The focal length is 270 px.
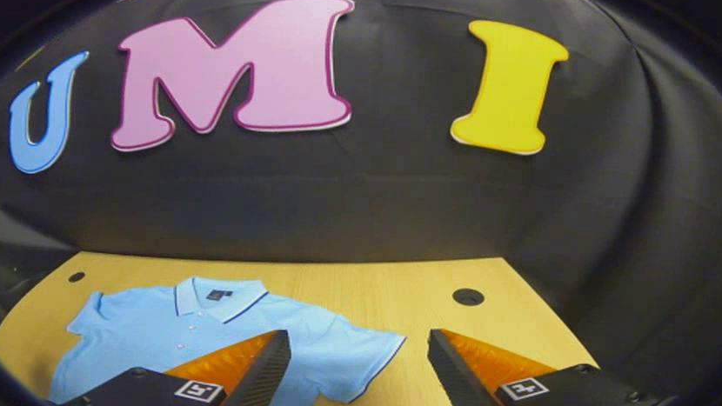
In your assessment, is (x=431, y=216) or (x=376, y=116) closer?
(x=376, y=116)

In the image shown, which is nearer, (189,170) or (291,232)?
(189,170)

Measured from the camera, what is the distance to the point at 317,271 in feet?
1.699

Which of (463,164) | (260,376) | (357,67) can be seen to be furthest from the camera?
(463,164)

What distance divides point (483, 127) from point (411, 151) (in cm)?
12.9

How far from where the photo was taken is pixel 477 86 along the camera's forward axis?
32.3cm

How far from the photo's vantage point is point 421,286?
18.60 inches

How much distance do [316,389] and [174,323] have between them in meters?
0.265

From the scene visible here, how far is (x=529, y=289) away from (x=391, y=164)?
1.316ft

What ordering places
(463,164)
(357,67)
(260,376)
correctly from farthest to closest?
(463,164) > (357,67) > (260,376)

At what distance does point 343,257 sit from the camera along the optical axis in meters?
0.541

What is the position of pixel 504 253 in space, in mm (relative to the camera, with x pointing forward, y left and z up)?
(572, -361, -129)

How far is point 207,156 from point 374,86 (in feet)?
0.918

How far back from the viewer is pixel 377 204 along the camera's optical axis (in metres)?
0.465

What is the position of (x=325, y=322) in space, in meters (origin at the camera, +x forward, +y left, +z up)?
(0.339, 0.051, -0.193)

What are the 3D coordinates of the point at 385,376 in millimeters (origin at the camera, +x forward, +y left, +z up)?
(260, -33, -245)

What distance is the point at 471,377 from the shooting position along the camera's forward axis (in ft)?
0.245

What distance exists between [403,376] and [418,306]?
0.167 m

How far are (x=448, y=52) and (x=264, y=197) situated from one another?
39.9 cm

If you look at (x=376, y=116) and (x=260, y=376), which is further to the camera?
(x=376, y=116)

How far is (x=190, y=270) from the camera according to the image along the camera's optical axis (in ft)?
1.588

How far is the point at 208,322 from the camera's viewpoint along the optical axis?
32.1 cm

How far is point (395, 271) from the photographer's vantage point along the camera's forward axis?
0.525 m
